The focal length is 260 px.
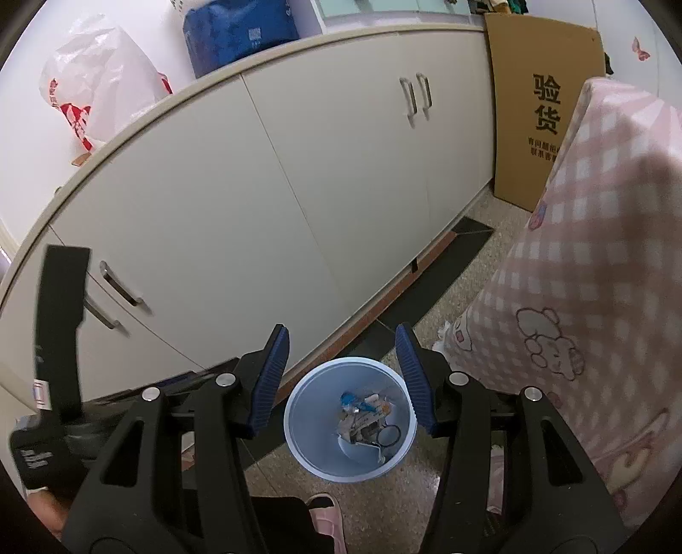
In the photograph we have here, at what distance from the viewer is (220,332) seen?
0.503m

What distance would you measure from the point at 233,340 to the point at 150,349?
7.62 inches

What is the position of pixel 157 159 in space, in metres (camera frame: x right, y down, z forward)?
(-0.268, -0.149, 0.290)

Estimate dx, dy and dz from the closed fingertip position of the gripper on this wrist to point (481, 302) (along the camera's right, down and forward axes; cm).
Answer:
(14.1, 0.4, 10.8)

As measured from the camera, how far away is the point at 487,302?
0.223 m

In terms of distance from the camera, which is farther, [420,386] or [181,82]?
[181,82]

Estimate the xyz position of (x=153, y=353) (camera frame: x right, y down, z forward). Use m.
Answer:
(-0.382, 0.184, 0.409)

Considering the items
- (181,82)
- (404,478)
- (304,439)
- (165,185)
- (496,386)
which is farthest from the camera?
(181,82)

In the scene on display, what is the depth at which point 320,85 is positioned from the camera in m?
0.395

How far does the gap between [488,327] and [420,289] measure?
655mm

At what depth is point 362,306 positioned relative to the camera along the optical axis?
80.8 cm

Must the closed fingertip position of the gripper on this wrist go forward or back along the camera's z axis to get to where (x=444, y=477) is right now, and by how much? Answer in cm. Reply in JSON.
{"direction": "back", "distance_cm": 8.7}

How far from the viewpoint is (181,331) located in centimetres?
43.9

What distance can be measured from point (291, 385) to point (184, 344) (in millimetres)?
399

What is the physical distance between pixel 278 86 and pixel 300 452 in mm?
643

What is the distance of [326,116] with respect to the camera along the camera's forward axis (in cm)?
43.6

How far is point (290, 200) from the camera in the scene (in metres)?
0.478

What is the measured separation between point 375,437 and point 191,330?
19.54 inches

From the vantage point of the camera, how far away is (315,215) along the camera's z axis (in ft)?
1.745

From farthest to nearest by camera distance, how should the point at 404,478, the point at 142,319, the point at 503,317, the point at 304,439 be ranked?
the point at 404,478 > the point at 304,439 > the point at 142,319 > the point at 503,317

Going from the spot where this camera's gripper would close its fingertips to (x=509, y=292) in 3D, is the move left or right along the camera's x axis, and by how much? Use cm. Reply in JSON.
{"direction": "right", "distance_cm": 13.7}

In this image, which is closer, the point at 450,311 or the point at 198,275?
the point at 198,275

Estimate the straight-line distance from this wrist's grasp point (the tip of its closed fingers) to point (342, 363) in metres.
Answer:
0.407

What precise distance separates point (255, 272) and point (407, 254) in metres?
0.507

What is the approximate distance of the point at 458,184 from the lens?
851 millimetres

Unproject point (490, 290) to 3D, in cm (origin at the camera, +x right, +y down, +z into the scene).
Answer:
(14.1, 2.7, 22.0)

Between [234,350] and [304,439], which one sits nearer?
[304,439]
